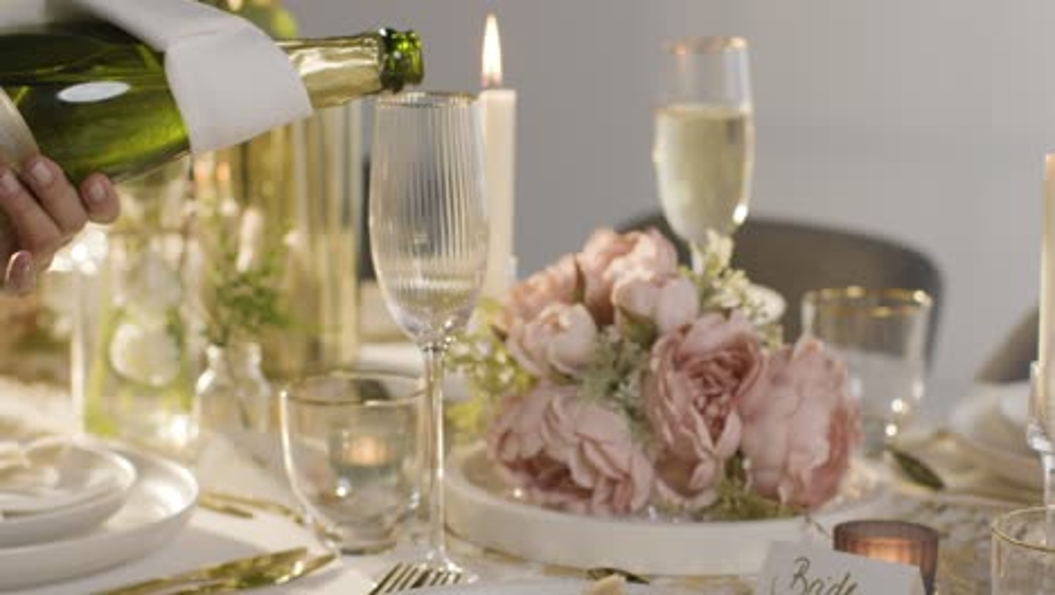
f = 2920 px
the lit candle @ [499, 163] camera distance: 74in.
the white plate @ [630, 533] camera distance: 67in.
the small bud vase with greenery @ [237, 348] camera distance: 79in.
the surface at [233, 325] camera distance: 79in.
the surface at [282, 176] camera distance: 84in.
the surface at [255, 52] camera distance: 63in.
